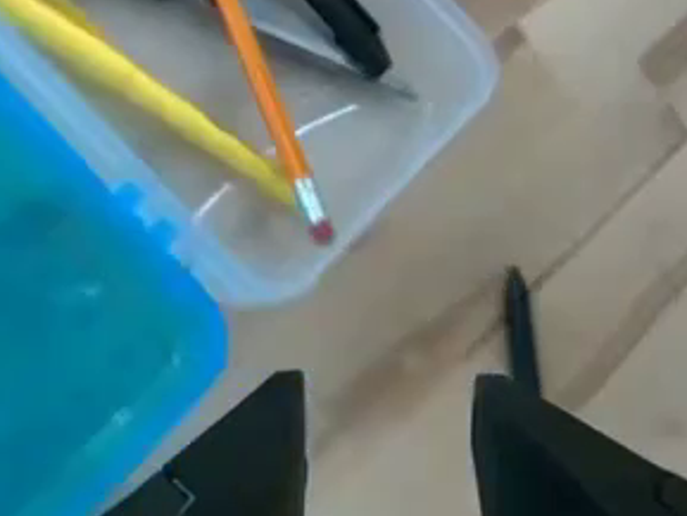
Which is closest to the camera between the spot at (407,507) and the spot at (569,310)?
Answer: The spot at (407,507) is nearer the lens.
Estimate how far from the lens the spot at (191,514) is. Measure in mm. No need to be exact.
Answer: I'd say 65 mm.
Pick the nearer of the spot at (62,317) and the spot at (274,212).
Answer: The spot at (62,317) is nearer.
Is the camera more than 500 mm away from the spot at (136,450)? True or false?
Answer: false
